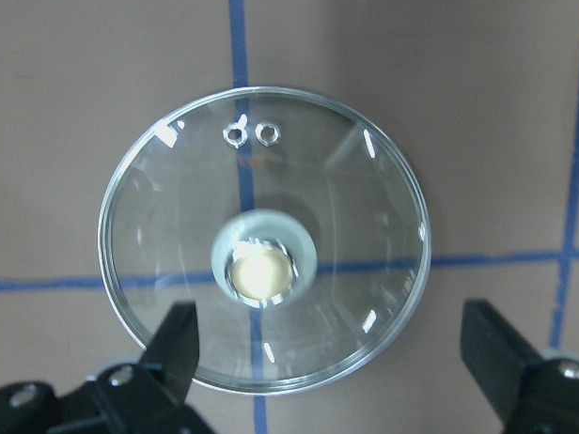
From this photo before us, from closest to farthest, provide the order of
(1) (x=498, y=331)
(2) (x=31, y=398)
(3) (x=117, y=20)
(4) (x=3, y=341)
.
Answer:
(2) (x=31, y=398) < (1) (x=498, y=331) < (3) (x=117, y=20) < (4) (x=3, y=341)

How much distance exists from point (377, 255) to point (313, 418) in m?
0.132

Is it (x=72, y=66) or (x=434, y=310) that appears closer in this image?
(x=72, y=66)

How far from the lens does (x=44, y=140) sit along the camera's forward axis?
290 mm

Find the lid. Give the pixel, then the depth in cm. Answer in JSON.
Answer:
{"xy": [299, 158], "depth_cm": 29.4}

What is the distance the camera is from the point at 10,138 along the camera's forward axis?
28.9 centimetres

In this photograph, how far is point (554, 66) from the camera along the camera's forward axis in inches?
11.46

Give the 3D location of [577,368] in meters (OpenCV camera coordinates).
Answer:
(0.067, 0.035, 0.101)

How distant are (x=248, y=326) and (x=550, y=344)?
224 millimetres

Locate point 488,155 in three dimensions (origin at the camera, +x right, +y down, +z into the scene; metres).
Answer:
(0.137, -0.042, 0.299)

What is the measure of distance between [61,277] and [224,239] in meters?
0.117

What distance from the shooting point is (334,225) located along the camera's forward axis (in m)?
0.303

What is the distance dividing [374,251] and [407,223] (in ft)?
0.099

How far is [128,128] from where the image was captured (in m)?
0.290

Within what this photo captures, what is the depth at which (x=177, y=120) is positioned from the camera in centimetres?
28.8

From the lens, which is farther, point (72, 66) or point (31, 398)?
point (72, 66)

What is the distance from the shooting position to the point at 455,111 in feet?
0.963

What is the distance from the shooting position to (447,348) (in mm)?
319
